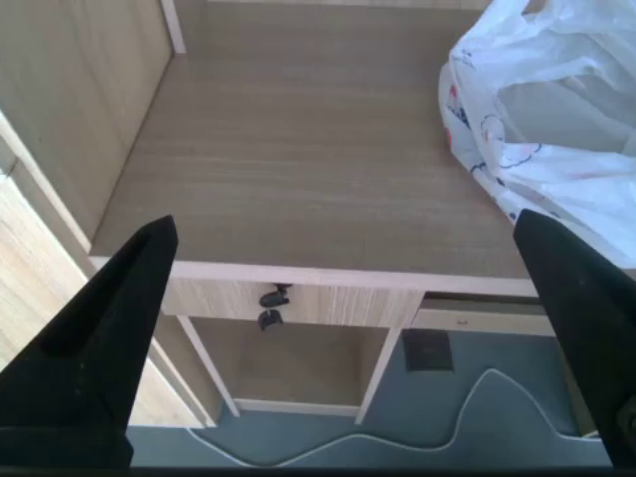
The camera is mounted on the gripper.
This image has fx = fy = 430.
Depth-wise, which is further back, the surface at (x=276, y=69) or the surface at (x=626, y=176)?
surface at (x=276, y=69)
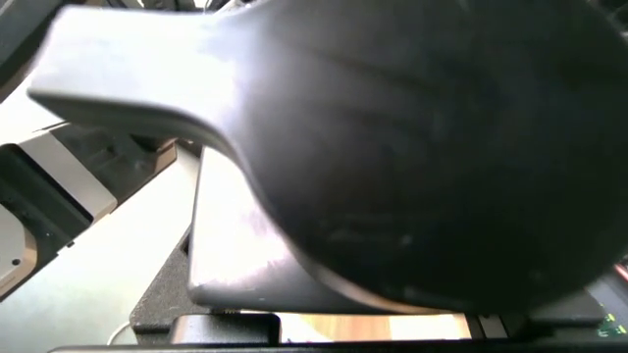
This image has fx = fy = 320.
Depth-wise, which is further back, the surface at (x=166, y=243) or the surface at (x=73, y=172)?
surface at (x=166, y=243)
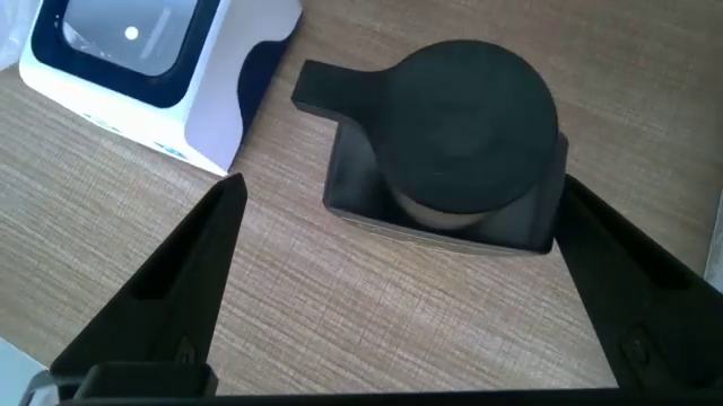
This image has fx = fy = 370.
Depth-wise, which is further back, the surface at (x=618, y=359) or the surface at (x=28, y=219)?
surface at (x=28, y=219)
